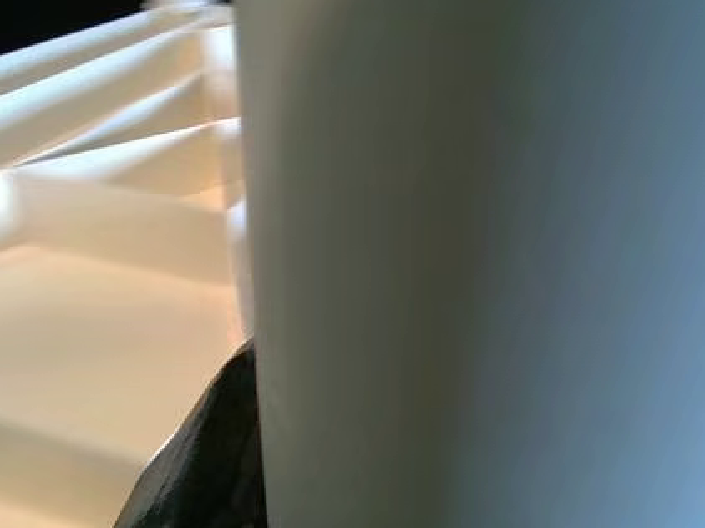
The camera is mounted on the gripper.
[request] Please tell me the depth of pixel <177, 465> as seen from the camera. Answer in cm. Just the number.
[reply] 6.5
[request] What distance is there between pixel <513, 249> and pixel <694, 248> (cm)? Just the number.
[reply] 1.3
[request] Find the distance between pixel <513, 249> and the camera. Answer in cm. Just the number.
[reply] 4.8
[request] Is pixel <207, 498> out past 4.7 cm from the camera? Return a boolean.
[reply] True
